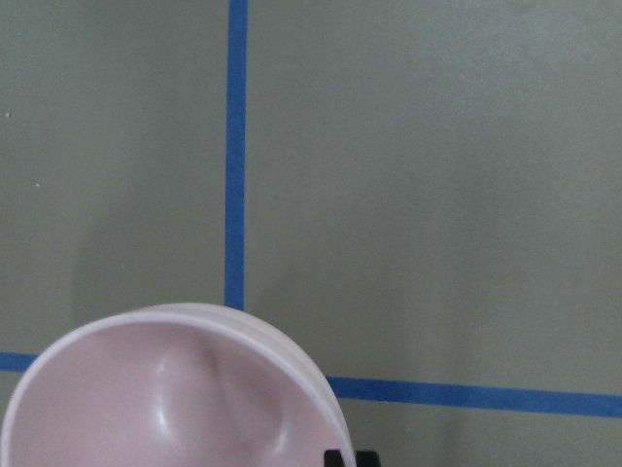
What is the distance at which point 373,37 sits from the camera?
0.720 feet

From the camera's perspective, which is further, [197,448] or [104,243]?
[104,243]

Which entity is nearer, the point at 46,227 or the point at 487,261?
the point at 487,261

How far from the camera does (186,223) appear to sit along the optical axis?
22.9cm

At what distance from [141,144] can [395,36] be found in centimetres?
13.9

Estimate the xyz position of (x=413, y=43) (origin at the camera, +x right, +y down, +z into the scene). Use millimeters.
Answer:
(50, -91, 217)

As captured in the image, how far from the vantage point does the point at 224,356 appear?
7.75 inches

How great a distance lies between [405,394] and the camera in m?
0.212

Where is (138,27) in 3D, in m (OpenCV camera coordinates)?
(-0.091, -0.108, 0.236)

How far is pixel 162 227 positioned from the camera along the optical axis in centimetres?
23.1

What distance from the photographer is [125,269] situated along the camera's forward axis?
233 mm

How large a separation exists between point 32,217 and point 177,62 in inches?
4.48

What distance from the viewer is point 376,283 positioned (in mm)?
216

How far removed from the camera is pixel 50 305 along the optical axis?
9.37 inches

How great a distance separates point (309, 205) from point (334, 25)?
0.090 meters

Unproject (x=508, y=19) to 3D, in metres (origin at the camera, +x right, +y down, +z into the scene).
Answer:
(0.093, -0.100, 0.211)

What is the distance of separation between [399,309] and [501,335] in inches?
1.86

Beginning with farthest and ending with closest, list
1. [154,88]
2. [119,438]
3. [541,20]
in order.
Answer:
[154,88] > [541,20] > [119,438]

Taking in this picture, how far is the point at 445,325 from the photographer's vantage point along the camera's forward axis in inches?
8.31

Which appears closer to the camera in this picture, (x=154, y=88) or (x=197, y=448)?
(x=197, y=448)

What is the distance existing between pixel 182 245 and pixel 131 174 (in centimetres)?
4.6

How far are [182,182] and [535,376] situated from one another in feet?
0.635

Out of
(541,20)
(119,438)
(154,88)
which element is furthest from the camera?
(154,88)
